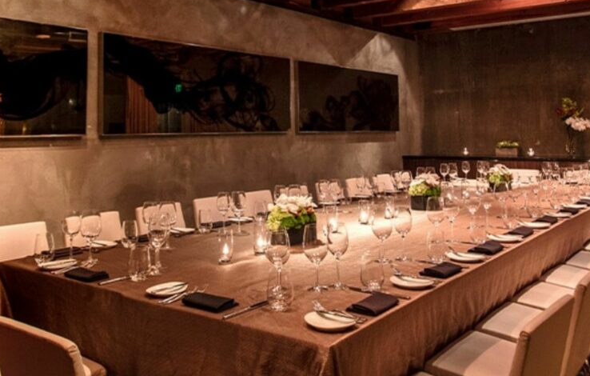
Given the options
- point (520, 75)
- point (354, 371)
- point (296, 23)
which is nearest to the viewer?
point (354, 371)

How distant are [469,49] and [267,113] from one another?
4.48 metres

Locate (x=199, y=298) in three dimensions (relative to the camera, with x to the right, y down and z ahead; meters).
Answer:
(-0.33, 0.38, 1.92)

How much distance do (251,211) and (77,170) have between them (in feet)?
4.73

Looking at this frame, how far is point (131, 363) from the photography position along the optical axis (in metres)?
2.07

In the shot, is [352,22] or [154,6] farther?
[352,22]

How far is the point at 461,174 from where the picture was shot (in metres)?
8.39

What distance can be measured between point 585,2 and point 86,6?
20.3 ft

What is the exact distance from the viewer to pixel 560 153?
848 centimetres

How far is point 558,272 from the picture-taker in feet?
11.6

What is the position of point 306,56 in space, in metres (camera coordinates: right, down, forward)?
(0.13, -1.58, 6.86)

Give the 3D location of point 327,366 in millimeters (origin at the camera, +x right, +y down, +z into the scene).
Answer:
(87, 480, 1488)

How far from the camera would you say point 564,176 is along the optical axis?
6189 mm

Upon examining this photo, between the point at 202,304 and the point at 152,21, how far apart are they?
3804mm

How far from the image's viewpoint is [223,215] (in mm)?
3622

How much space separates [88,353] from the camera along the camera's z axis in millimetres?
2252

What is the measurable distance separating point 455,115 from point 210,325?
818 cm

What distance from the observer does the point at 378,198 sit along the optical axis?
4972mm

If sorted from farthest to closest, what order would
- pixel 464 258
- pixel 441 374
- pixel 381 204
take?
pixel 381 204
pixel 464 258
pixel 441 374

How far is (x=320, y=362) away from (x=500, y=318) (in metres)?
1.45

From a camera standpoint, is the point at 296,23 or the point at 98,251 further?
the point at 296,23

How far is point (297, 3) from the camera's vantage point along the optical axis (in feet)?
21.8

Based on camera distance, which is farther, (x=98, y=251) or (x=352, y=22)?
(x=352, y=22)
